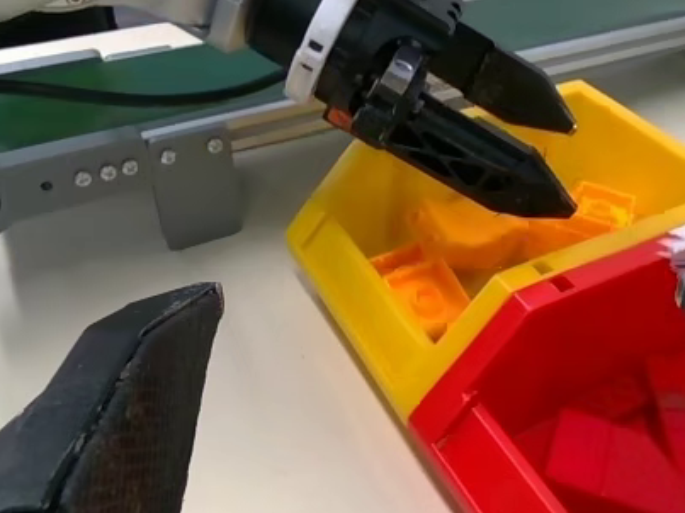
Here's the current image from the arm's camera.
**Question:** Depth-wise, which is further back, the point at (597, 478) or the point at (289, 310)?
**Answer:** Probably the point at (289, 310).

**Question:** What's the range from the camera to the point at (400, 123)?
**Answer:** The point at (400, 123) sits about 9.3 inches away.

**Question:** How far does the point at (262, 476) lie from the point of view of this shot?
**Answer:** Looks like 10.4 inches.

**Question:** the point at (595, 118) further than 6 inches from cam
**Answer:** Yes

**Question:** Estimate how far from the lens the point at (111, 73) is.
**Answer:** Its depth is about 14.2 inches.

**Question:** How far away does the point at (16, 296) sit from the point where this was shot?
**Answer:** Depth: 13.3 inches.

